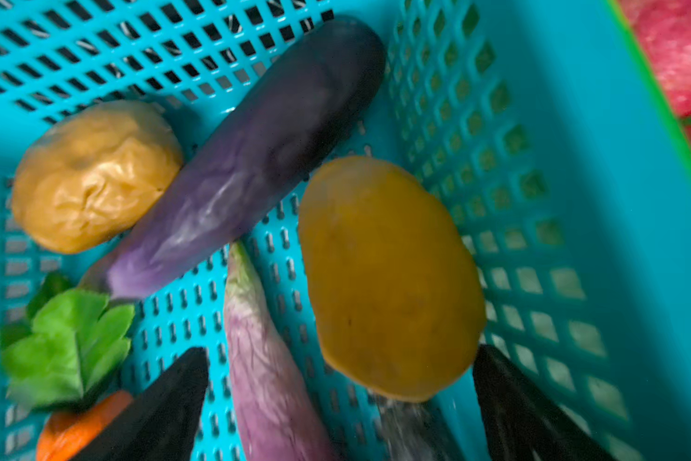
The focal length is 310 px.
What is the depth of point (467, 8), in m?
0.08
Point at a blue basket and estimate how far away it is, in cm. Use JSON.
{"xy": [66, 13], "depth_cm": 12.7}
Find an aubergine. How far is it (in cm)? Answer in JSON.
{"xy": [302, 106], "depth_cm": 14.0}
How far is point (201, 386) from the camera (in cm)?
8.9
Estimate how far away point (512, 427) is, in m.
0.08
